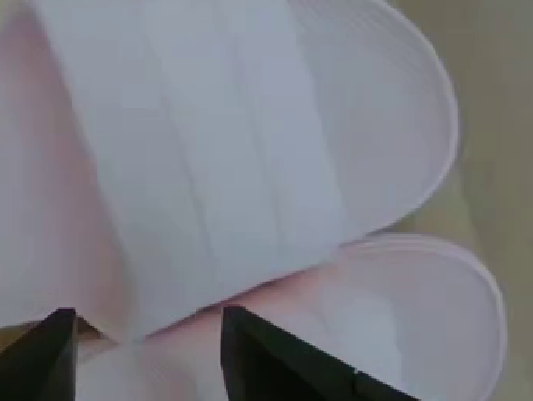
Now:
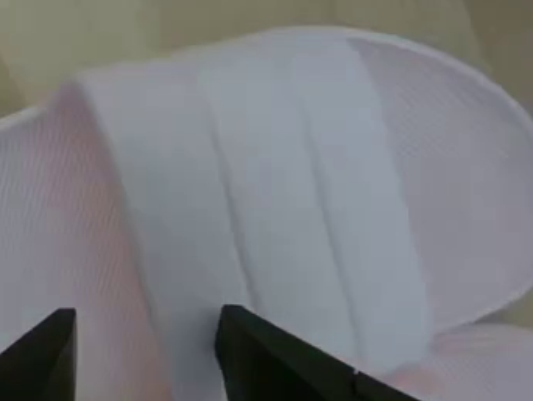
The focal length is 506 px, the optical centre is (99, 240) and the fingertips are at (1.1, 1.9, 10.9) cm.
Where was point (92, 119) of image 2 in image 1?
[45, 36]
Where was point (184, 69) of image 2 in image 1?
out of view
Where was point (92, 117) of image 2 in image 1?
[45, 34]
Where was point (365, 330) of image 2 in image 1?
[288, 241]
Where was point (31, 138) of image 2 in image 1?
out of view
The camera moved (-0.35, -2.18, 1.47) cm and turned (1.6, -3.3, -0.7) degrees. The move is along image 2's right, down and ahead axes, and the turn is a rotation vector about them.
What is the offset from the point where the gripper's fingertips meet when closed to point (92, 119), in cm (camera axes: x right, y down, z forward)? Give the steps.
Match in image 1: (45, 36)
Lens distortion: small
With the camera's turn undone = (45, 36) rotated by (-1.6, 3.3, 0.7) degrees = (77, 53)
Parallax in y = 53 - 119 = -66 px
Pixels from centre = 53 - 240 = -187 px
Depth = (focal length * move down - pixels from centre * move ahead) / parallax = (506 * (-2.18) - (-187) * 1.47) / (-66) = (-1103.08 - (-274.89)) / (-66) = -828.19 / (-66) = 12.5 cm
Right of the camera = (x - centre x) * depth / focal length = (92 - 99) * 12.5 / 506 = -0.2 cm
Down from the camera = (y - centre y) * depth / focal length = (119 - 240) * 12.5 / 506 = -3.0 cm
From the fingertips = (right, down, depth) - fingertips = (-0.2, -3.0, 12.5) - (1.1, 1.9, 10.9) = (-1.3, -4.9, 1.6) cm
Between the fingers? no
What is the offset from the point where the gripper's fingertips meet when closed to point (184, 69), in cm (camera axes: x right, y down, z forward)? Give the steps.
Match in image 1: out of view, so can't triangulate
Depth by eye ≈ 11.9 cm
Right of the camera = (x - centre x) * depth / focal length = (184 - 99) * 11.9 / 506 = 2.0 cm
Down from the camera = (y - centre y) * depth / focal length = (69 - 240) * 11.9 / 506 = -4.0 cm
From the fingertips = (right, down, depth) - fingertips = (2.0, -4.0, 11.9) - (1.1, 1.9, 10.9) = (0.9, -5.9, 1.0) cm
Between the fingers? no
